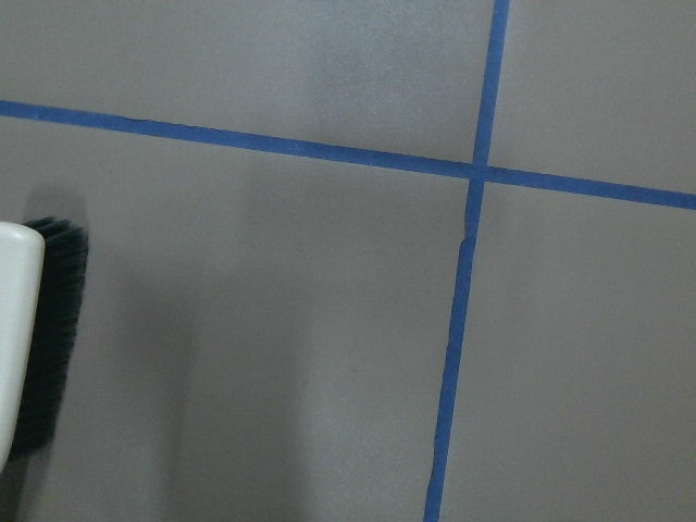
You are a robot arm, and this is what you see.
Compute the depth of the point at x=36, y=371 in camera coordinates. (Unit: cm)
About 31.9 centimetres.
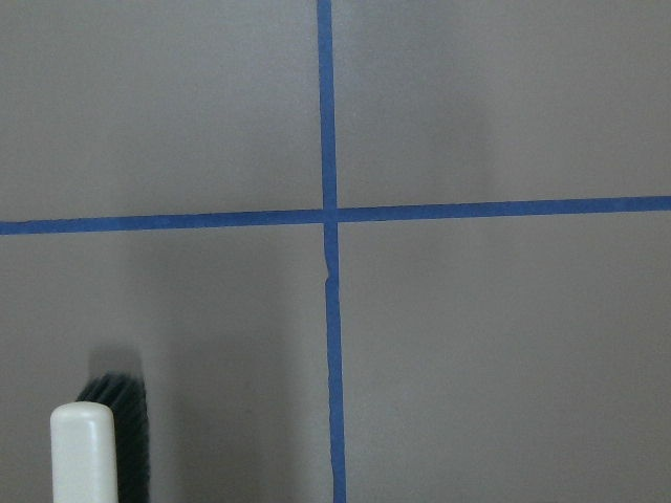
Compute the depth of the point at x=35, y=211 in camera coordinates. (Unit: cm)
About 35.1 centimetres.
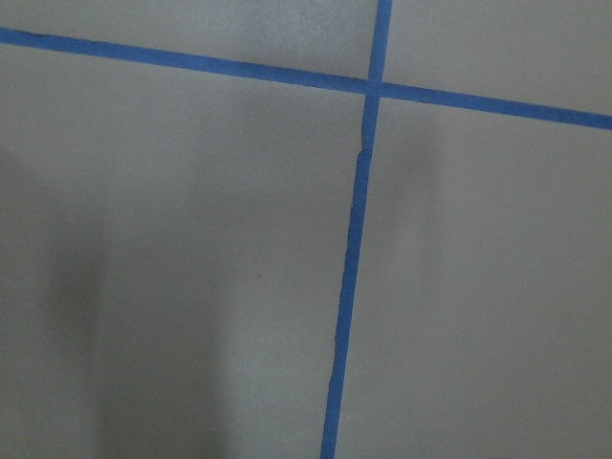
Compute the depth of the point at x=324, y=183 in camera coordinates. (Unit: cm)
About 30.5 centimetres.
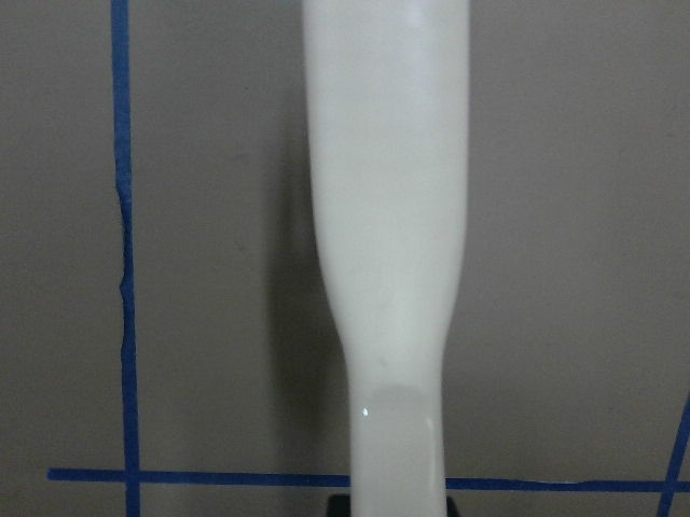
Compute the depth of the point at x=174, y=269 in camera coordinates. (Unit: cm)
About 32.4 centimetres.
